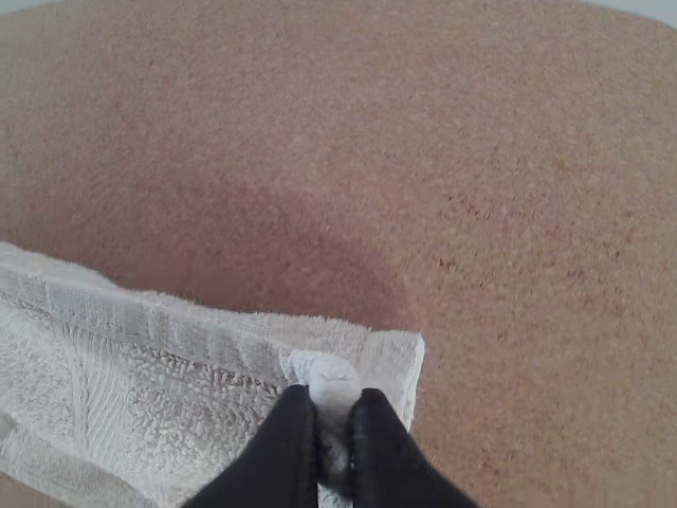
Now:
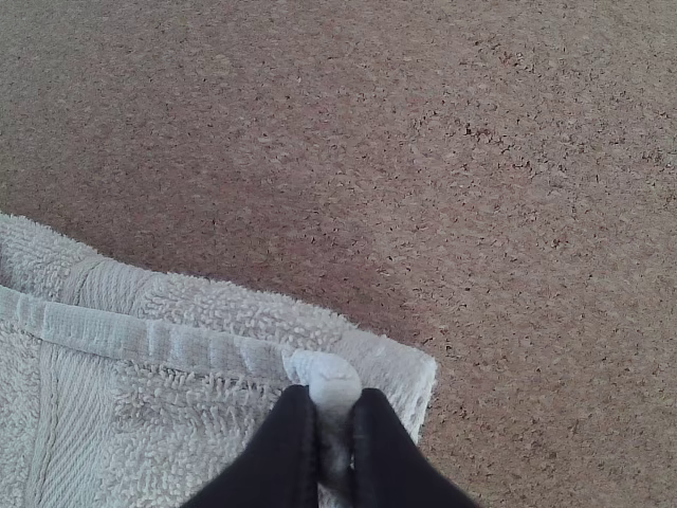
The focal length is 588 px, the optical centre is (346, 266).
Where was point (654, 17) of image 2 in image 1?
[590, 157]
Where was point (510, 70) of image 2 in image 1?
[472, 216]
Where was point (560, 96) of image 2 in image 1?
[507, 234]
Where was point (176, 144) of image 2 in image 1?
[243, 269]
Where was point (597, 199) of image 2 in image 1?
[529, 307]
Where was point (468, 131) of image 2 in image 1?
[440, 263]
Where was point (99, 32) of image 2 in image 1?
[177, 173]
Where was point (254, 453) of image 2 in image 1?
on the gripper
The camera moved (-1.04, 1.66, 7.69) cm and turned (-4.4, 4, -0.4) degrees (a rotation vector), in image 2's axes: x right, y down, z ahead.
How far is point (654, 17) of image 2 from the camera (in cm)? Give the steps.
Same point in image 1: (590, 157)
Lens distortion: too large to triangulate
Depth by eye: about 13.7 cm
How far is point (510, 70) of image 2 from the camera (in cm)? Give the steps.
Same point in image 1: (472, 216)
Lens distortion: too large to triangulate
Depth by eye: about 14.1 cm
